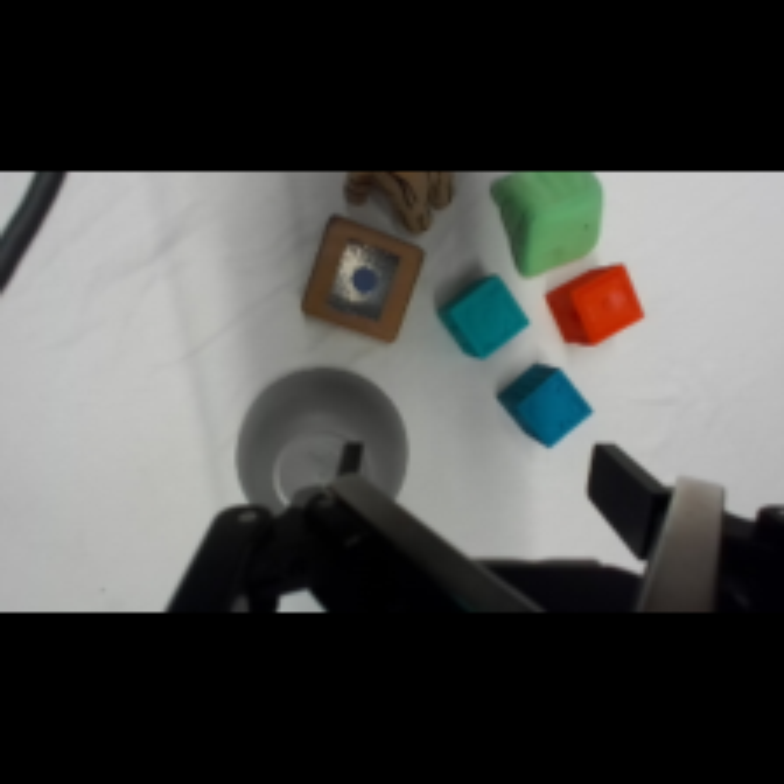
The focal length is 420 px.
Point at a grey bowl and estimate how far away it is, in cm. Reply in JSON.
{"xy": [323, 435], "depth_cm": 37.0}
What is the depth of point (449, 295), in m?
0.432
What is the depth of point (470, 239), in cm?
42.7
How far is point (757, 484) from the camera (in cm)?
51.0
